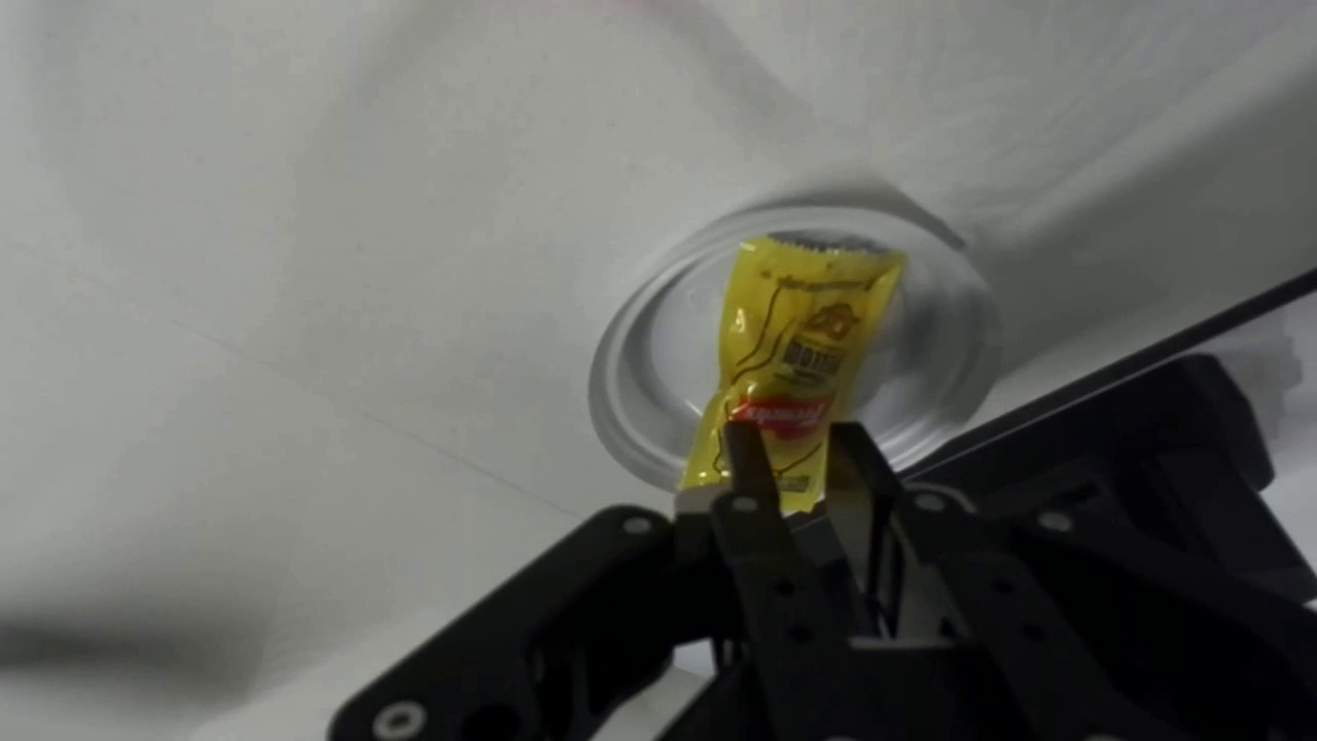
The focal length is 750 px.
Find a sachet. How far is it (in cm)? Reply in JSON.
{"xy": [809, 341], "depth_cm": 16.4}
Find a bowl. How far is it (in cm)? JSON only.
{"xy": [673, 345], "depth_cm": 18.1}
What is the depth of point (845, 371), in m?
0.171
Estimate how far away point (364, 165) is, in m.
0.140
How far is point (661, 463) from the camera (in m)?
0.215
